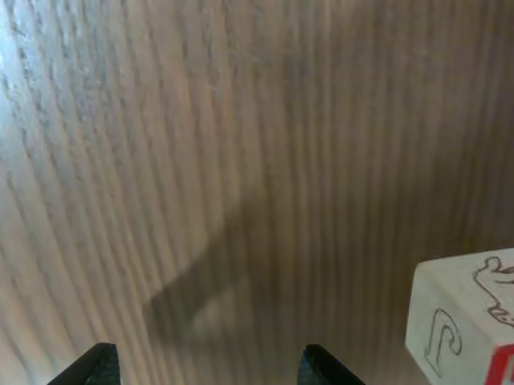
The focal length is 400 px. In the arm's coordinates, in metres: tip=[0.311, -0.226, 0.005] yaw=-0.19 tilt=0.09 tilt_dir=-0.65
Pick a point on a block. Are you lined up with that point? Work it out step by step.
Block: pixel (502, 335)
Where the gripper would land: (196, 320)
Error right in the picture ≈ 0.059 m
Error up in the picture ≈ 0.018 m, after correcting for the viewing angle (in raw pixels, the point is below the landing spot)
Picture right, in the arm's axes = (cos(yaw), sin(yaw)) = (cos(-0.19), sin(-0.19)) = (0.982, -0.189)
Picture up, in the arm's axes = (-sin(yaw), cos(yaw)) = (0.189, 0.982)
Move = error right × picture right + error up × picture up = 0.059 × (0.982, -0.189) + 0.018 × (0.189, 0.982) = (0.061, 0.007) m
Target = tip + move = (0.311, -0.226) + (0.061, 0.007) = (0.372, -0.219) m
Length of the move = √(0.061² + 0.007²) = 0.061 m
Lined up (within 0.02 m)? 0.061 ≥ 0.02, so no
